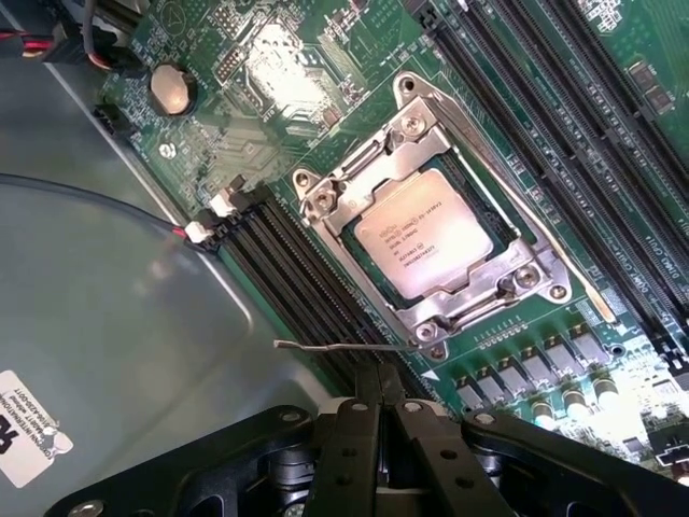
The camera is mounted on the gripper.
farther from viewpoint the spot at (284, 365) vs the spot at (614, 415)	the spot at (284, 365)
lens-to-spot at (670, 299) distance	143 millimeters
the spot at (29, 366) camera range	129 millimeters
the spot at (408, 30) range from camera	146 millimeters
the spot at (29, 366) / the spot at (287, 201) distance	110 millimeters
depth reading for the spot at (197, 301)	191 millimeters
